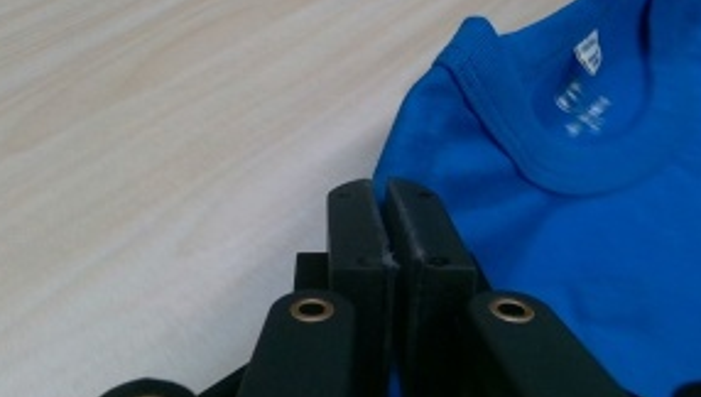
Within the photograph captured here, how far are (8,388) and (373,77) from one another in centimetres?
14.9

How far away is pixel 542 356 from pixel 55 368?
12.0 cm

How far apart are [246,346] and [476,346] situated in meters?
0.085

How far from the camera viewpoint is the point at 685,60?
0.710 ft

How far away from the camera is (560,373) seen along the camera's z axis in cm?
6.0

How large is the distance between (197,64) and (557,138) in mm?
131

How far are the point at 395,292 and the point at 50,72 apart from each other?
0.545ft

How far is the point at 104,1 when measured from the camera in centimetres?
21.2

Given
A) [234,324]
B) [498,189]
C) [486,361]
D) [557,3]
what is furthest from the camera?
[557,3]

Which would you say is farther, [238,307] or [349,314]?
[238,307]

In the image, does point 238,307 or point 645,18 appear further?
point 645,18

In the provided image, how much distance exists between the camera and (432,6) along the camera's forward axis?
9.00 inches

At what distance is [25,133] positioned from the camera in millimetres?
170

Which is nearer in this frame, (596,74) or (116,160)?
(116,160)

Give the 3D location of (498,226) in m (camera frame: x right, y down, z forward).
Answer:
(0.045, 0.008, 0.163)

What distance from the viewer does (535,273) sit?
0.520ft

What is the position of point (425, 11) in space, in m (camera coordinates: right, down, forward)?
(0.032, -0.080, 0.226)

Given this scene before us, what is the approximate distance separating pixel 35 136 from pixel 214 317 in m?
0.090

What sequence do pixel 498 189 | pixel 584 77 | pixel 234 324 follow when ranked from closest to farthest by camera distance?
pixel 234 324, pixel 498 189, pixel 584 77

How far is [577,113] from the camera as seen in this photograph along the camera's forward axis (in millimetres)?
194

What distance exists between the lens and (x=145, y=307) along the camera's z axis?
142 millimetres

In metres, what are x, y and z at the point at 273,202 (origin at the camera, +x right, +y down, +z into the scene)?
(-0.024, 0.001, 0.164)

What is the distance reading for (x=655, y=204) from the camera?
17.8 centimetres
